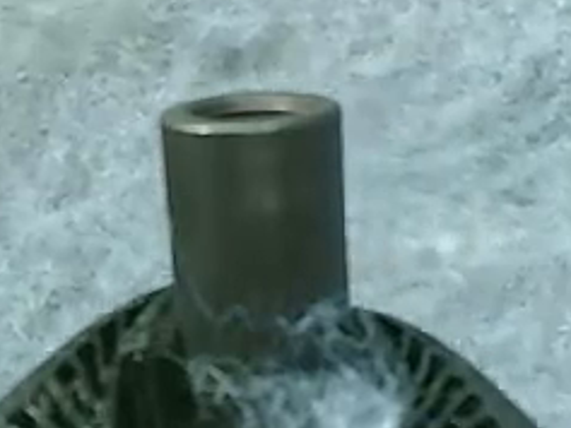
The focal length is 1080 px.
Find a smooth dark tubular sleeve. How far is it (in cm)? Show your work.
Location: (249, 195)
Opposite edges: (250, 95), (265, 376)
Apparent size = √((265 - 250)² + (376 - 95)²) = 281 px
Physical size ≈ 2.7 cm
Distance from the camera = focal length × physical size / apparent size = 1080 × 2.7 / 281 = 10.4 cm
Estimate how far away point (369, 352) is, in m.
0.108
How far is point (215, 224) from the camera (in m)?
0.102
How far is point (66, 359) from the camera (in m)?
0.109
